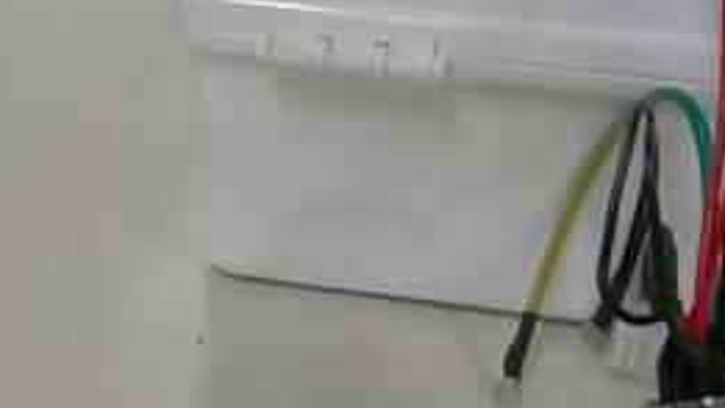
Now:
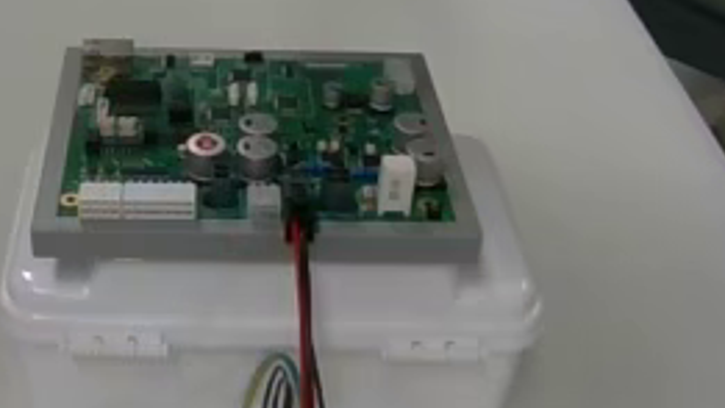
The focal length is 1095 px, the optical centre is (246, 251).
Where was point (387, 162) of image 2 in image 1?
out of view
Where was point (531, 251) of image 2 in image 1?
out of view
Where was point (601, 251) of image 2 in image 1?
out of view
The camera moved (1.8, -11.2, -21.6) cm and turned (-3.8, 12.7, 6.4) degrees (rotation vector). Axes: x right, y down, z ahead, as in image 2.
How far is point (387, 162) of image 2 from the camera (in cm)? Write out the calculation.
Match in image 1: out of view, so can't triangulate
Depth: about 47.3 cm
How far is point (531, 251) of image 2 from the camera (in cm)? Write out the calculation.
Match in image 1: out of view, so can't triangulate
Depth: about 71.2 cm
